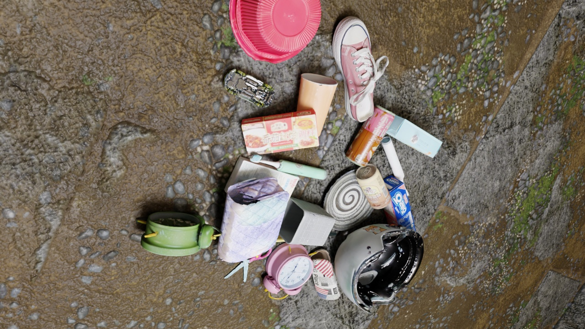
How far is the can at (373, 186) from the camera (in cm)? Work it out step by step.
Edges: (363, 166), (383, 208)
Real span ≈ 11.6 cm
Span in pixels = sqrt((383 - 363)^2 + (208 - 166)^2) = 47 px
Focal length ≈ 420 px
Distance = focal length * real span / span in pixels = 420 * 11.6 / 47 = 103.7 cm
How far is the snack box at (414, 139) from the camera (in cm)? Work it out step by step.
Edges: (390, 124), (439, 150)
Real span ≈ 13.9 cm
Span in pixels = sqrt((439 - 390)^2 + (150 - 124)^2) = 55 px
Distance = focal length * real span / span in pixels = 420 * 13.9 / 55 = 106.1 cm
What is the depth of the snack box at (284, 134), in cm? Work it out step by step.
Edges: (243, 138), (316, 127)
Real span ≈ 15.3 cm
Span in pixels = sqrt((316 - 243)^2 + (138 - 127)^2) = 74 px
Distance = focal length * real span / span in pixels = 420 * 15.3 / 74 = 86.8 cm
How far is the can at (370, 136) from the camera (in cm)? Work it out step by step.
Edges: (386, 109), (354, 163)
Real span ≈ 15.1 cm
Span in pixels = sqrt((386 - 354)^2 + (163 - 109)^2) = 63 px
Distance = focal length * real span / span in pixels = 420 * 15.1 / 63 = 100.7 cm
